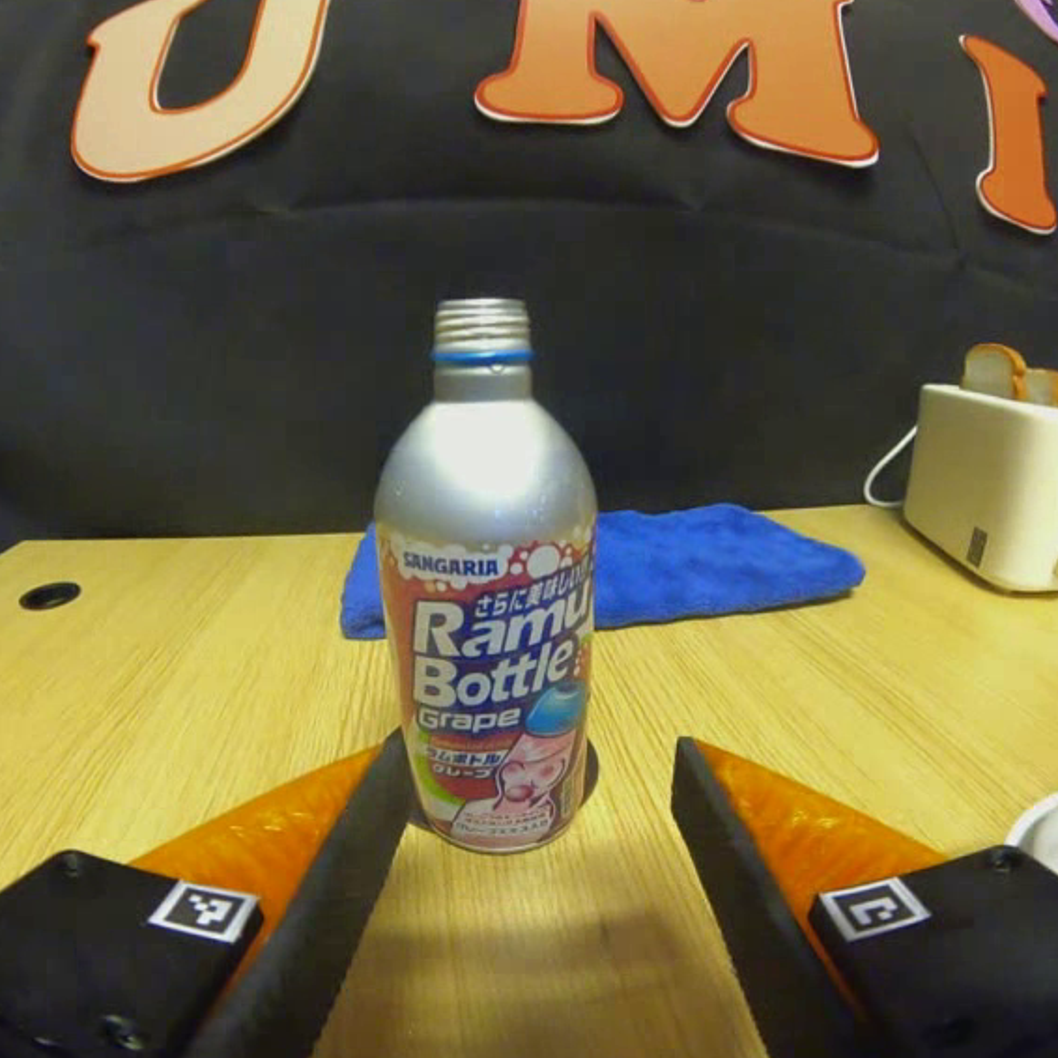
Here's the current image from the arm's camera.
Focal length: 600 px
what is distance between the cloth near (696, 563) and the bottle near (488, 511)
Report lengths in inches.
The actual distance between the cloth near (696, 563) and the bottle near (488, 511) is close to 10.8 in.

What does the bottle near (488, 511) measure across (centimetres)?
The estimated width of the bottle near (488, 511) is 5.4 cm.

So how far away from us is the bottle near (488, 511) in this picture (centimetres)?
The bottle near (488, 511) is at a depth of 13.5 cm.

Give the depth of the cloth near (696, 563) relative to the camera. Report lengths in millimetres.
The cloth near (696, 563) sits 379 mm from the camera.

